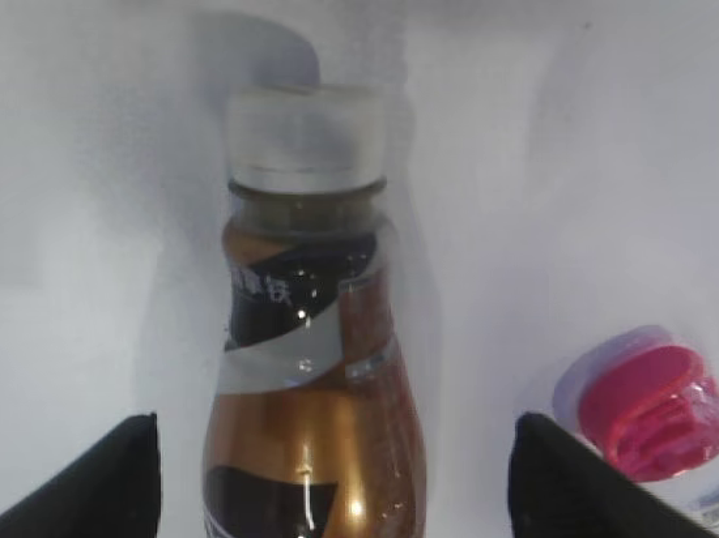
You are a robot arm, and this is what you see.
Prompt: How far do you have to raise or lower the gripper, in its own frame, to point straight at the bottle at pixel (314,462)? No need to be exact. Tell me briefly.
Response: Shift 1 centimeter down to line up.

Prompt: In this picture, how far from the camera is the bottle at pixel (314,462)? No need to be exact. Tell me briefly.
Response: Around 13 centimeters.

